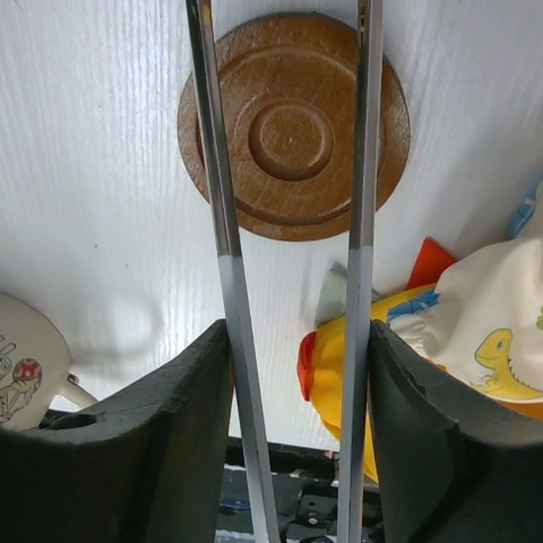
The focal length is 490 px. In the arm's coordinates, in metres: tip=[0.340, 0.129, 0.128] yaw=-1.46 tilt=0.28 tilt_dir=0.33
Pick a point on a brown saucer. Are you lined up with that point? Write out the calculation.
Brown saucer: at (287, 53)
Going straight down, the gripper lands at: (315, 176)
Error right in the picture ≈ -0.013 m
Error up in the picture ≈ 0.058 m
Picture right, in the arm's axes = (cos(yaw), sin(yaw)) = (cos(-1.46), sin(-1.46)) = (0.111, -0.994)
Picture up, in the arm's axes = (-sin(yaw), cos(yaw)) = (0.994, 0.111)
Move = error right * picture right + error up * picture up = -0.013 * (0.111, -0.994) + 0.058 * (0.994, 0.111) = (0.056, 0.019) m
Goal = tip + move = (0.340, 0.129) + (0.056, 0.019) = (0.396, 0.148) m
Distance to move = sqrt(0.056^2 + 0.019^2) = 0.059 m
Lined up (within 0.02 m)? 0.059 >= 0.02, so no
